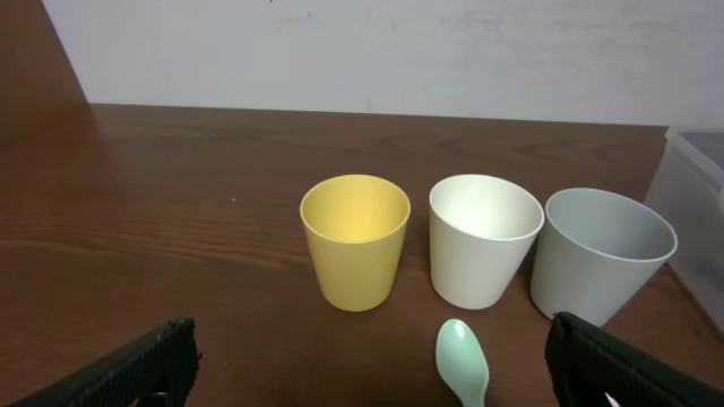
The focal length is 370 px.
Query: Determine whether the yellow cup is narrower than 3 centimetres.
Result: Nope.
